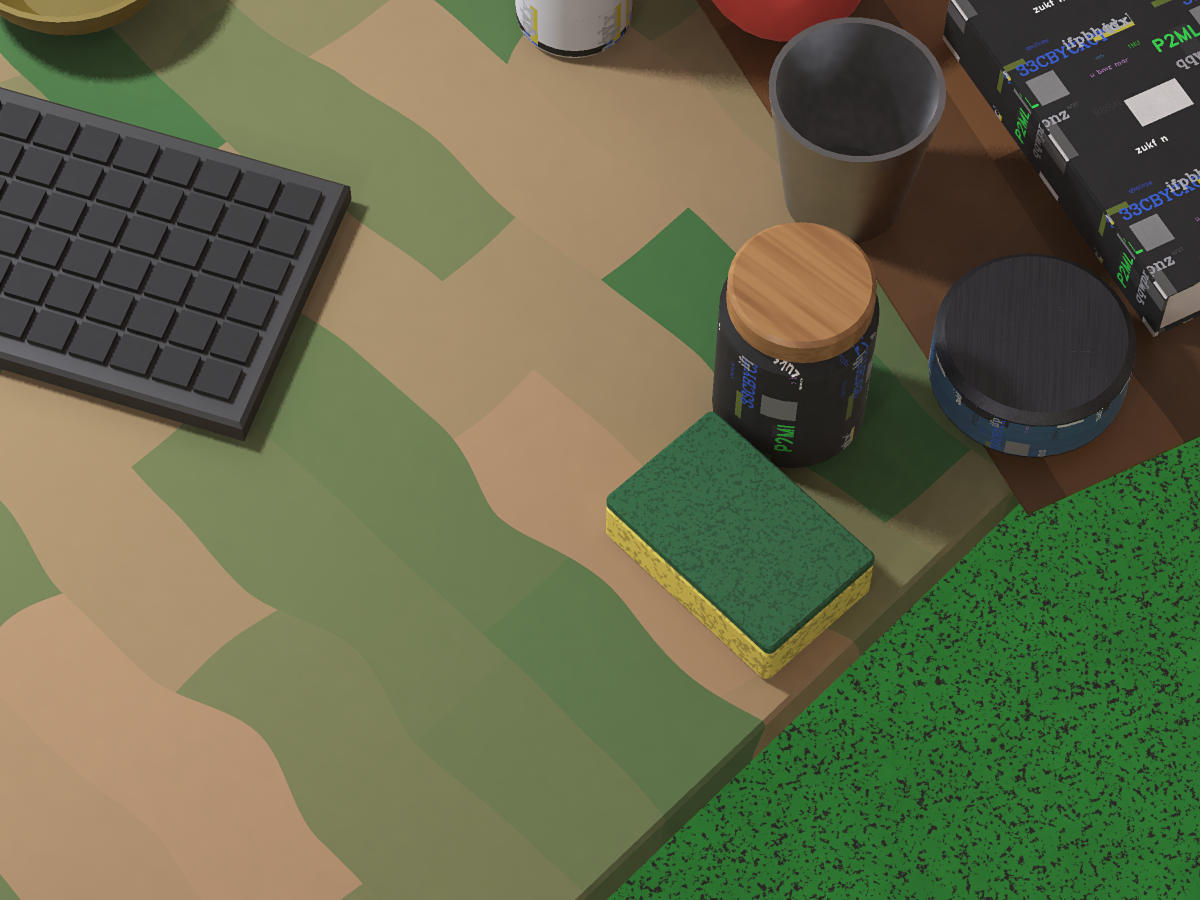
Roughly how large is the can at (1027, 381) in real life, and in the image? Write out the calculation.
Real size ≈ 8.8 cm
Edge pixels: (1014, 455), (1050, 256)
Apparent size = √((1050 - 1014)² + (455 - 256)²) = 202 px
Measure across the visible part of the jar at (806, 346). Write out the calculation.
Real size ≈ 6.3 cm
Edge pixels: (717, 338), (873, 352)
Apparent size = √((873 - 717)² + (352 - 338)²) = 157 px
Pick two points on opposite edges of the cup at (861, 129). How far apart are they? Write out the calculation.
Real size ≈ 7.0 cm
Edge pixels: (769, 93), (924, 155)
Apparent size = √((924 - 769)² + (155 - 93)²) = 167 px
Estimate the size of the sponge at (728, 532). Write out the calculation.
Real size ≈ 10.0 cm
Edge pixels: (650, 460), (828, 625)
Apparent size = √((828 - 650)² + (625 - 460)²) = 243 px
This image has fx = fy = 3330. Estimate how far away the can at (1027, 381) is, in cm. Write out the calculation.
Depth = focal length · real size / apparent size = 3330 · 8.8 / 202 = 145.1 cm
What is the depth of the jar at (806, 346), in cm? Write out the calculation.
Depth = focal length · real size / apparent size = 3330 · 6.3 / 157 = 133.6 cm
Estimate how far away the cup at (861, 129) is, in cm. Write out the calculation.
Depth = focal length · real size / apparent size = 3330 · 7.0 / 167 = 139.6 cm
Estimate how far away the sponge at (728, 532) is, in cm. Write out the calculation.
Depth = focal length · real size / apparent size = 3330 · 10.0 / 243 = 137.0 cm
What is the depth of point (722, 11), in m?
1.489
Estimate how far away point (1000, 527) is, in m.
2.386
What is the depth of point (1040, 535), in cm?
238.3
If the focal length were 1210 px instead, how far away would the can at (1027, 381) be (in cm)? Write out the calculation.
Depth = focal length · real size / apparent size = 1210 · 8.8 / 202 = 52.7 cm
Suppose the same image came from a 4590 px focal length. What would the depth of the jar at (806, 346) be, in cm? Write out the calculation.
Depth = focal length · real size / apparent size = 4590 · 6.3 / 157 = 184.2 cm
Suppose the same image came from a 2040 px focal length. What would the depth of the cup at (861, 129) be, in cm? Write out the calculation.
Depth = focal length · real size / apparent size = 2040 · 7.0 / 167 = 85.5 cm
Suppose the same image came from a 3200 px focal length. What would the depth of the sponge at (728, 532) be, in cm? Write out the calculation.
Depth = focal length · real size / apparent size = 3200 · 10.0 / 243 = 131.7 cm
